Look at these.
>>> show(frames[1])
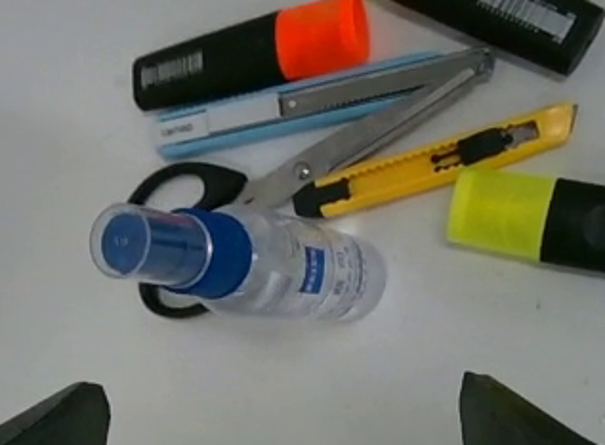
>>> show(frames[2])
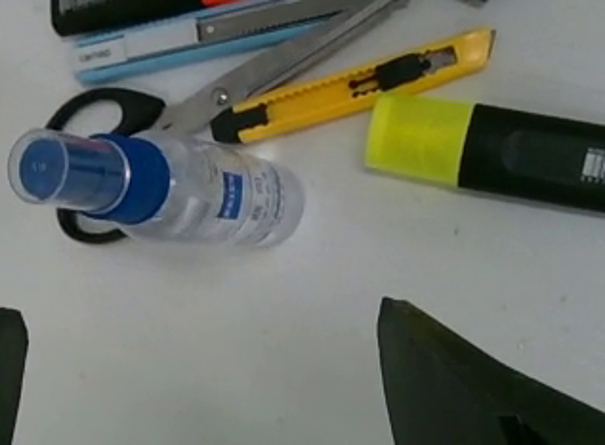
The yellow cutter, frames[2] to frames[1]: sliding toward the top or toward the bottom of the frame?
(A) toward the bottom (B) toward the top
A

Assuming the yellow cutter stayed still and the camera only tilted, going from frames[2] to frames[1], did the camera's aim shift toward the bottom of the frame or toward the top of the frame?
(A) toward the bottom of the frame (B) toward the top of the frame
B

